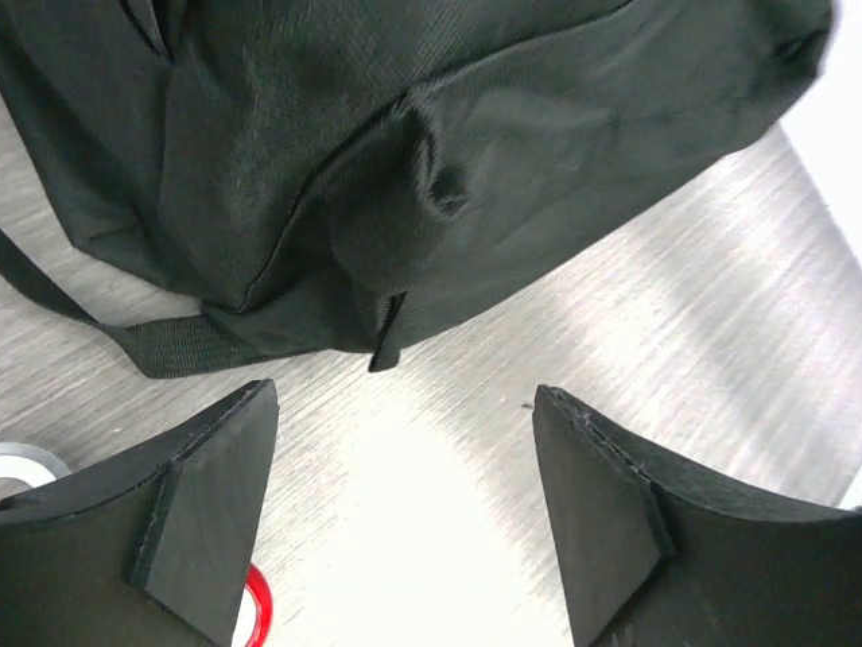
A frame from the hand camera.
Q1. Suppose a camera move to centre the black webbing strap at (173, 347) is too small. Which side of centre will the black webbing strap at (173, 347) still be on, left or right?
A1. Left.

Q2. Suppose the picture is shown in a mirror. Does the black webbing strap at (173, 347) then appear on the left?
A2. No.

